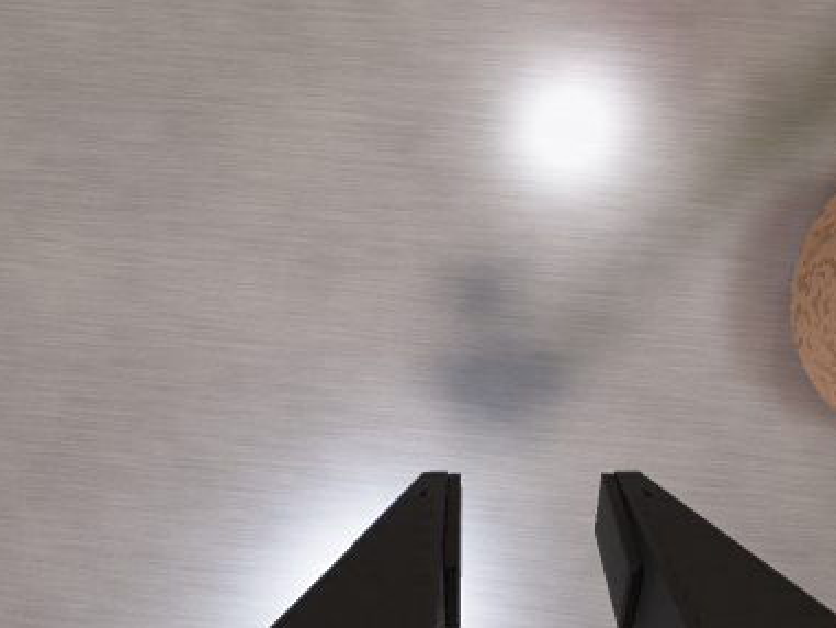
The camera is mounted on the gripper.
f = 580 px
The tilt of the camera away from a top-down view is 7 degrees.
